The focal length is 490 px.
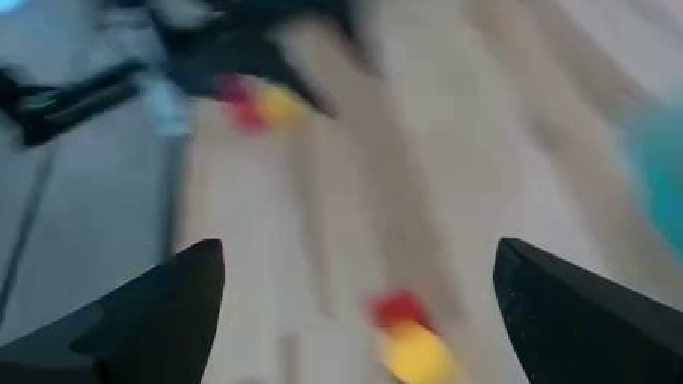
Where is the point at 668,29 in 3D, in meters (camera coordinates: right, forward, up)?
(0.241, 0.363, 0.120)

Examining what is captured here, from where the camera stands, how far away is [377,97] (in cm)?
43.8

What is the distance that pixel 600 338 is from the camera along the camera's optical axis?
7.4 cm

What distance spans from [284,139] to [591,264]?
0.273 m

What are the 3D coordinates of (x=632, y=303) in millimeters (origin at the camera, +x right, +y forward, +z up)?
(44, 75, -17)

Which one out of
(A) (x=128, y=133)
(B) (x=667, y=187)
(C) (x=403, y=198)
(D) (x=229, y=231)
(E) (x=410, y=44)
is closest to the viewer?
(B) (x=667, y=187)

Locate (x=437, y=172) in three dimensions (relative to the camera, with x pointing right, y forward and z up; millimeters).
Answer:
(73, 373, 15)

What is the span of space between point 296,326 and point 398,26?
0.304 meters

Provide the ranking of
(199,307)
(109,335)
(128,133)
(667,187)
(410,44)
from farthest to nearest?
(128,133) > (410,44) > (667,187) > (199,307) > (109,335)

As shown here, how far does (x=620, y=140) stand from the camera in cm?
33.3

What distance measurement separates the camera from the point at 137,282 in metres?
0.080

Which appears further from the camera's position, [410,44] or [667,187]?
[410,44]

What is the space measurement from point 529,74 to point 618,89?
0.064 metres

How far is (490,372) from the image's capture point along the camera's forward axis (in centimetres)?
28.9

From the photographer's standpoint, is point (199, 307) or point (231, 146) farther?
point (231, 146)

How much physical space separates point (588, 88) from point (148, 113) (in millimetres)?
462

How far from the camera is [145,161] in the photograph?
1.703ft

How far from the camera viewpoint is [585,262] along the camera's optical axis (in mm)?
302

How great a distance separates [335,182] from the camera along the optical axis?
0.404 m

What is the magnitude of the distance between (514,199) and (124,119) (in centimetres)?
46.8

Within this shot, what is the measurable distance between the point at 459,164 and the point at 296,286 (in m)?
0.153

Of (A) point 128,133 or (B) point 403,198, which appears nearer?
(B) point 403,198

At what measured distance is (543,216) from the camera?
32.6 centimetres
